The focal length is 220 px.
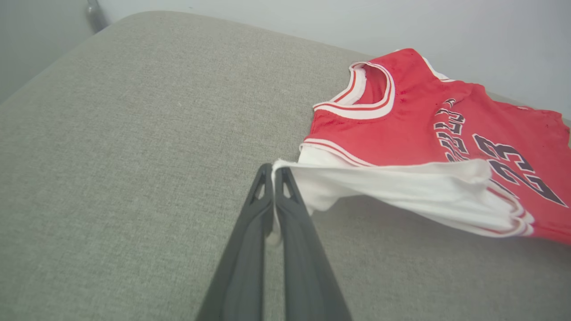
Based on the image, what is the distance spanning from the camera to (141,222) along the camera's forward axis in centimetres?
16.6

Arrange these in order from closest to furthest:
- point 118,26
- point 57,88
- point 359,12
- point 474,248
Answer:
point 474,248
point 57,88
point 118,26
point 359,12

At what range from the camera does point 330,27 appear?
552 millimetres

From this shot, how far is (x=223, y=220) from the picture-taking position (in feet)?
0.576

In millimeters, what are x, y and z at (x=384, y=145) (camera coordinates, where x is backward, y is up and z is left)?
(-243, 8, -112)

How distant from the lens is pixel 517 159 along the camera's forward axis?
0.913ft

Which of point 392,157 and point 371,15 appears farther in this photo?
point 371,15

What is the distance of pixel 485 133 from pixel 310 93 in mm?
255

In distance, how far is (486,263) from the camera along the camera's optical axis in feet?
0.630

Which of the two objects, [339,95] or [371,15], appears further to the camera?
[371,15]

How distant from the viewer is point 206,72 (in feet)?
0.930

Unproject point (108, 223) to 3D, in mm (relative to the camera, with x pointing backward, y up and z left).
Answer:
(-162, -54, 133)

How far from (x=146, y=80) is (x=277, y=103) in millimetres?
159

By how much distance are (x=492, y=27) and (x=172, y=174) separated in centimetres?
72.7

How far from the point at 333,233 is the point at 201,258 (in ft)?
0.350

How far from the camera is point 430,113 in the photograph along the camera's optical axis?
0.980 feet

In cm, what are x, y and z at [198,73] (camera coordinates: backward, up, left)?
(-28.0, 10.1, 11.0)

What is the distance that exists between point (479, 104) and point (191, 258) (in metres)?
0.453

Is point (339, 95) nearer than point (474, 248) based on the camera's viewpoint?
No

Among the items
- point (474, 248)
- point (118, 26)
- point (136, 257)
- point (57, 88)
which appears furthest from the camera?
point (118, 26)

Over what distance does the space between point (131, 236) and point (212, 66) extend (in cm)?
22.3

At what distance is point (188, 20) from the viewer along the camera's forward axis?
0.380 metres

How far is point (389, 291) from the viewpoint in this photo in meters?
0.170
